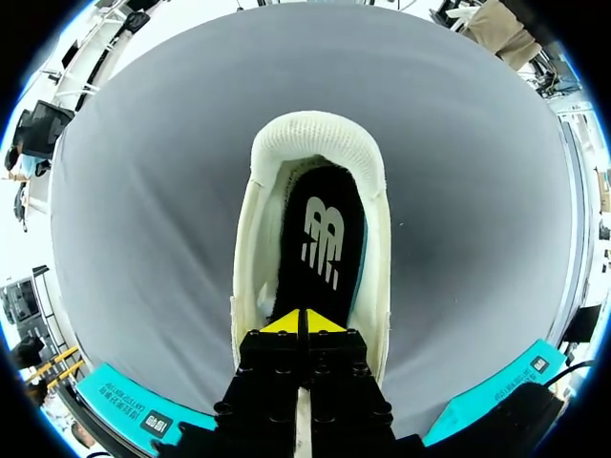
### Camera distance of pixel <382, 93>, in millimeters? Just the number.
156

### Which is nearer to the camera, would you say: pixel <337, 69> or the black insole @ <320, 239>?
black insole @ <320, 239>

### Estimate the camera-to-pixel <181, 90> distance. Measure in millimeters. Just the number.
165

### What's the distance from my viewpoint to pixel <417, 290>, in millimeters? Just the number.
172

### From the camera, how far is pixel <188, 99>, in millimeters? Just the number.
166

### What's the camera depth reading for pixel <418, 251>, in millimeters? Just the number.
168

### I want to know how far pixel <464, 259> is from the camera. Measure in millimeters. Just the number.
167

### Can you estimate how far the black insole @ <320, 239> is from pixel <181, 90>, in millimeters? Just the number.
243

